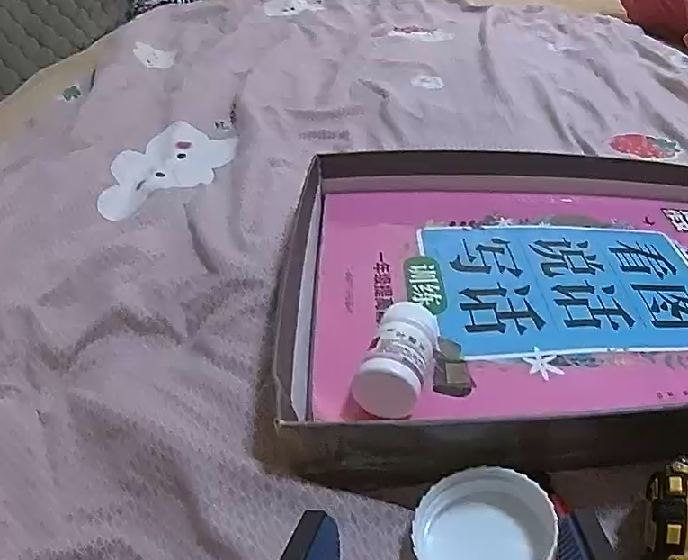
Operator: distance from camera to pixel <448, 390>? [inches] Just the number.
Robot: 8.9
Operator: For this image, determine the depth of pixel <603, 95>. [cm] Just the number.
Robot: 55.6
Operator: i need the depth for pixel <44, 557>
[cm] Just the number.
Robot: 17.1
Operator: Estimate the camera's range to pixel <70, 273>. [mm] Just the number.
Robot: 314
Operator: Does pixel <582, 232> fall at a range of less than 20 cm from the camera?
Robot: Nope.
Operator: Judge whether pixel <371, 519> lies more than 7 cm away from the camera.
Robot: Yep.
